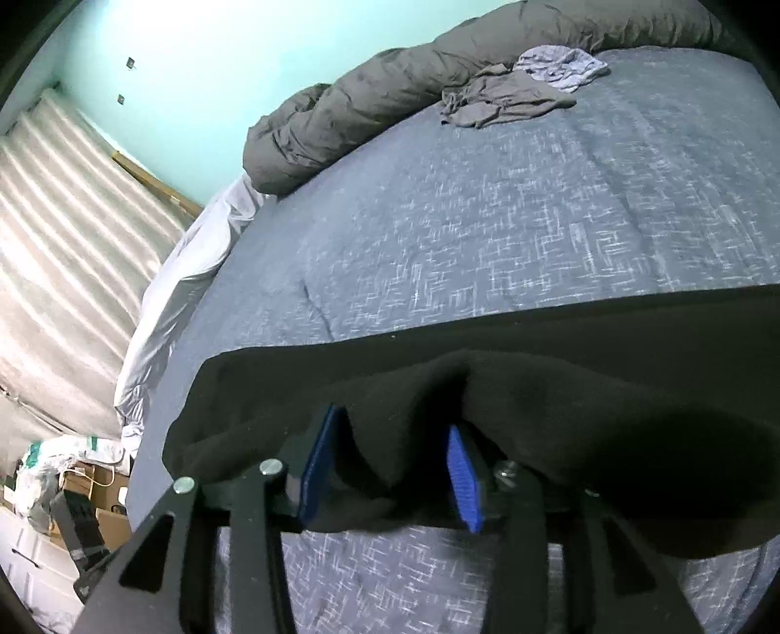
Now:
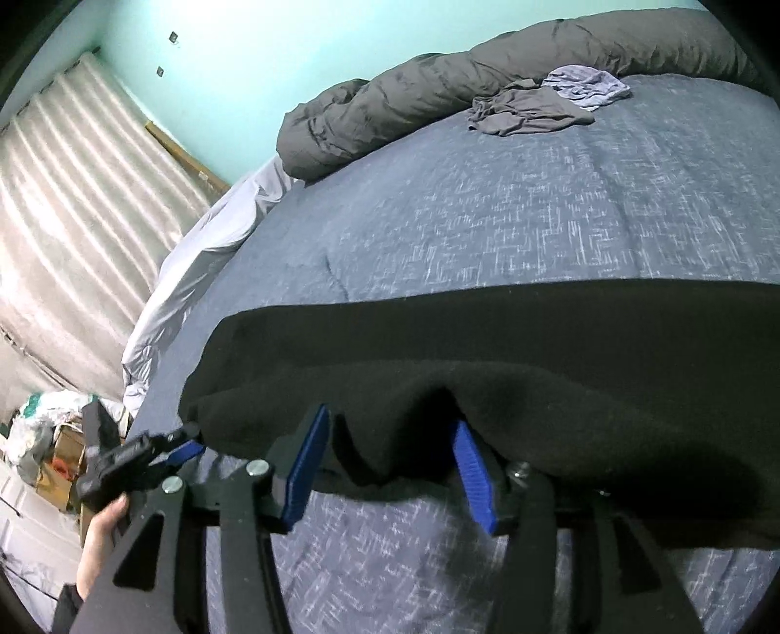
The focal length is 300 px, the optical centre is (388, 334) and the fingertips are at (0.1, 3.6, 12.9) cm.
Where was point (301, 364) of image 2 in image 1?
[291, 400]
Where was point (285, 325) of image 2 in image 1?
[269, 366]
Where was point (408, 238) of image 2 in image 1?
[389, 255]
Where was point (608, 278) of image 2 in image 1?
[623, 294]
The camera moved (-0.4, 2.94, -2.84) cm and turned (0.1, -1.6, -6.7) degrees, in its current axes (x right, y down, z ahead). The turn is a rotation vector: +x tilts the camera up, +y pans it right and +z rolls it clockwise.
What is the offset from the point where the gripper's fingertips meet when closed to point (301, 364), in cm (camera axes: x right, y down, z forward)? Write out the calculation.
Same point in image 1: (291, 400)
Lens distortion: too large to triangulate
Estimated depth ≈ 25.4 cm
Right of the camera ≈ -7.6 cm
Down from the camera ≈ 2.6 cm
From the fingertips = (right, down, depth) − fingertips = (-7.6, 2.6, 25.4) − (0.1, 3.6, 12.9) = (-7.7, -1.0, 12.5) cm
Between the fingers? no
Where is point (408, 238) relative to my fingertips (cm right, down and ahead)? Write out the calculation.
Same point in image 1: (389, 255)
Lens distortion: too large to triangulate
Estimated depth ≈ 31.9 cm
Right of the camera ≈ 2.2 cm
Down from the camera ≈ -10.6 cm
From the fingertips = (right, down, depth) − fingertips = (2.2, -10.6, 31.9) − (0.1, 3.6, 12.9) = (2.1, -14.2, 19.0) cm
Between the fingers? no
